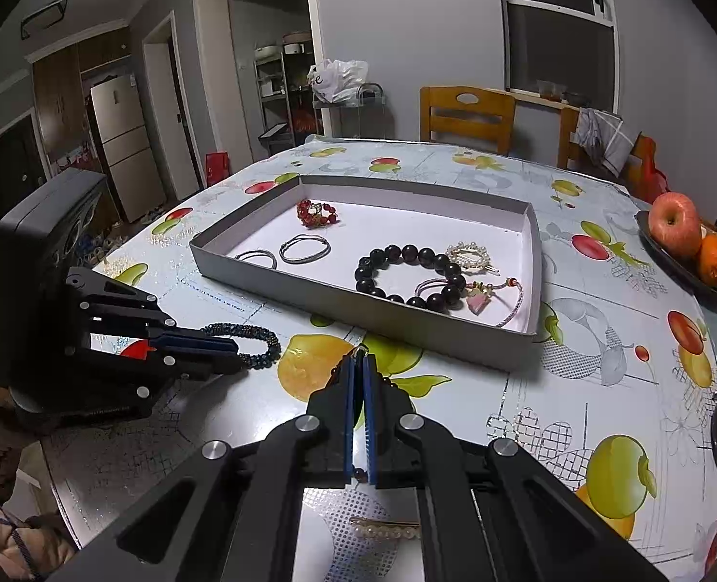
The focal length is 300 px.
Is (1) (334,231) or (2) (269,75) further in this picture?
(2) (269,75)

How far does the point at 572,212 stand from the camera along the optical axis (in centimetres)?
33.9

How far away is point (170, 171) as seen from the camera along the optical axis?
2712 millimetres

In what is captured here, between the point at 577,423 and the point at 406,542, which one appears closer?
the point at 406,542

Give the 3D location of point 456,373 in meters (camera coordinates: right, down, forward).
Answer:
(0.060, 0.051, 0.170)

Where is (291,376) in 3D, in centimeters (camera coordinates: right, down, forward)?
(-4.2, 5.4, 17.8)

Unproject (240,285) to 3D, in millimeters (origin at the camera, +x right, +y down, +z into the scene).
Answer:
(-102, -5, 246)

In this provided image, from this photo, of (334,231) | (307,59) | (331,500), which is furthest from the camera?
(307,59)

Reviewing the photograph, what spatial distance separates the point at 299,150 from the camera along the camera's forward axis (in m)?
0.66

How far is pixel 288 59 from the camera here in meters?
1.93

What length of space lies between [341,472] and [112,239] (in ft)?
11.06

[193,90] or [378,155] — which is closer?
[378,155]

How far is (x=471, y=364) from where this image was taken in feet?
0.57

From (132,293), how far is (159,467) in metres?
0.12

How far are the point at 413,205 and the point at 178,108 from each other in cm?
358.4

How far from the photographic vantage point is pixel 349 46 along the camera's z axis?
1128mm

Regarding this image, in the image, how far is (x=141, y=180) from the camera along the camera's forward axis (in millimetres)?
2564

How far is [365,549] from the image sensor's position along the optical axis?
0.10 metres

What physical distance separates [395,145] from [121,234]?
10.124 ft

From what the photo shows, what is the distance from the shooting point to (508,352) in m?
0.15

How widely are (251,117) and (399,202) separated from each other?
260.0 centimetres

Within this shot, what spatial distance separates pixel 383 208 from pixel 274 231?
0.430ft

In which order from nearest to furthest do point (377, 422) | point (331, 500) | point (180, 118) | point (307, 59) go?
1. point (377, 422)
2. point (331, 500)
3. point (307, 59)
4. point (180, 118)
